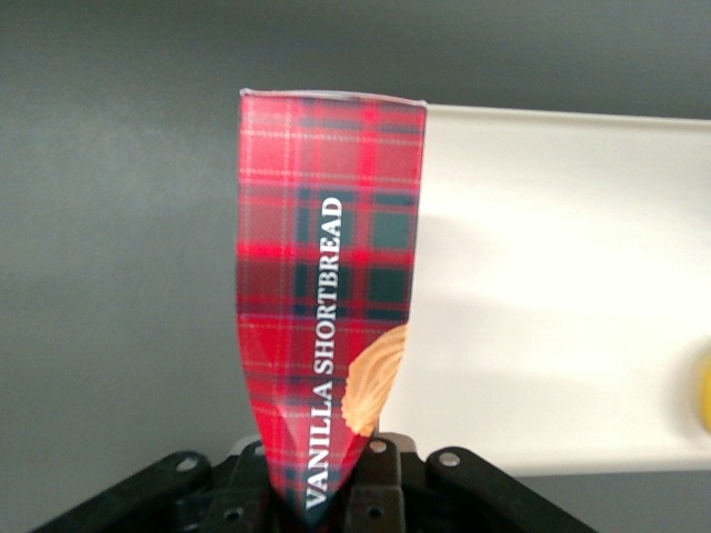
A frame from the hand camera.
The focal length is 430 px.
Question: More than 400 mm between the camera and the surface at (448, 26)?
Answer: no

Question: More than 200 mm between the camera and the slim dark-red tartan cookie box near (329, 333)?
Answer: no

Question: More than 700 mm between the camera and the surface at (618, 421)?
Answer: no

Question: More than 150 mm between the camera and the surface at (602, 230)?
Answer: yes

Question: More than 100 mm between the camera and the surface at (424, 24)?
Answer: yes

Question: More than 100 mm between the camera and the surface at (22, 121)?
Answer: yes

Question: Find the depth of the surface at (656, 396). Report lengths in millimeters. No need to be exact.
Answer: 337 mm

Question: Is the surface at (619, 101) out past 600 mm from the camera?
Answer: no

